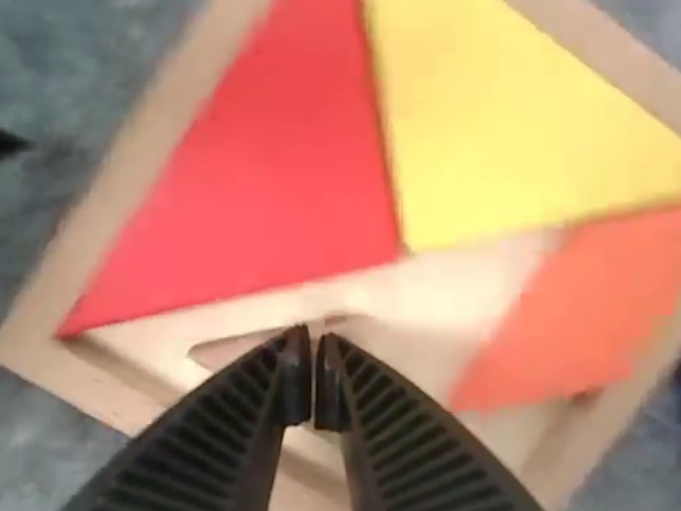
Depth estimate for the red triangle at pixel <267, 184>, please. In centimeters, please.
11.9
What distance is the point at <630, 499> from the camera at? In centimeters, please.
14.9
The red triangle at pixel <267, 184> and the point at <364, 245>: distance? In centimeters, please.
2.2
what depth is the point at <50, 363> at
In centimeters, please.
12.2
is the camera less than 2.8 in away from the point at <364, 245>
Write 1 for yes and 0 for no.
0
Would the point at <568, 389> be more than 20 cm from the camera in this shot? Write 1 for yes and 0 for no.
0
